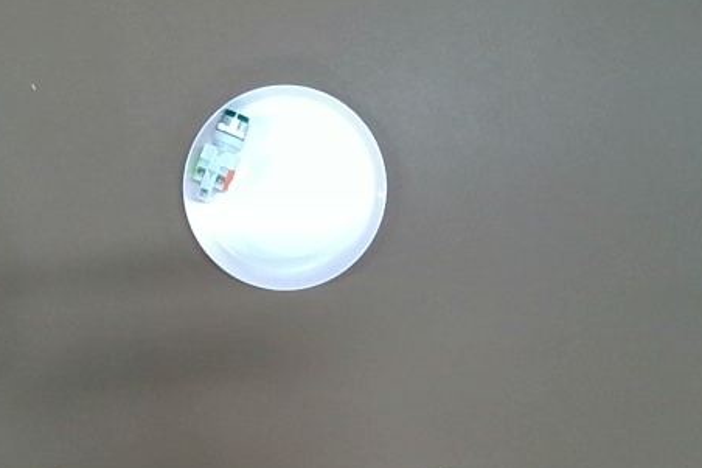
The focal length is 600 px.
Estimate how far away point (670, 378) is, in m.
0.58
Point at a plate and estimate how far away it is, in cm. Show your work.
Pixel: (297, 218)
Edges: (182, 188), (385, 188)
Apparent span = 385 − 182 = 203 px
Actual span ≈ 18.5 cm
Depth = focal length × actual span / apparent span = 600 × 18.5 / 203 = 54.7 cm
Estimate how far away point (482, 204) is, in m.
0.56
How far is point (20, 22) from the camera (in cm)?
54.5
